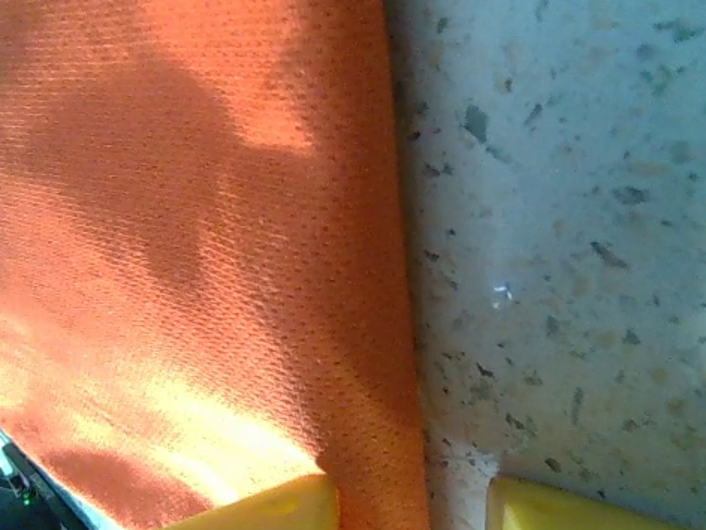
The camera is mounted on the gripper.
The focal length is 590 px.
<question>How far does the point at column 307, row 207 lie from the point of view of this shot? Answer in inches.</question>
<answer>I'd estimate 2.9 inches.</answer>
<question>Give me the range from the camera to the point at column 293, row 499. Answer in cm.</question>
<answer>It's about 8.0 centimeters away.</answer>
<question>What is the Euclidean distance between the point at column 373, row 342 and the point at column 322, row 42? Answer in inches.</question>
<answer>Around 1.5 inches, point to point.</answer>
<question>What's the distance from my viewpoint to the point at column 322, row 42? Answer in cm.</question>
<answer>Estimated at 6.4 centimeters.</answer>
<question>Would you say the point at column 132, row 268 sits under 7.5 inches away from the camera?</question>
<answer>yes</answer>
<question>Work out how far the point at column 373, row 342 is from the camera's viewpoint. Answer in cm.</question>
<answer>Depth: 7.9 centimeters.</answer>
